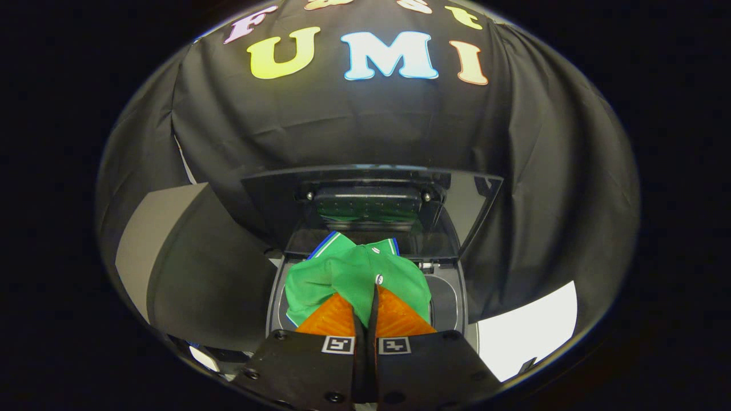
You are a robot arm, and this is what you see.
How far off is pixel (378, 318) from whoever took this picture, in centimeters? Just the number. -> 9.1
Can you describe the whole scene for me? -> A wide fisheye view looks past a gripper's orange fingers at a bunched green cloth resting on a grey and black appliance-like object with a raised transparent panel. Behind it hangs black fabric decorated with colourful cut-out letters, including a large "UMI". Mirror-like patches appear on the left and right sides of the view.
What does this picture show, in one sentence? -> A gripper with orange fingers is at a green cloth with blue and white edging, in front of a dark machine-like object with a raised see-through panel and a black fabric backdrop.
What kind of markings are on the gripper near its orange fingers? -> Black-and-white square tags
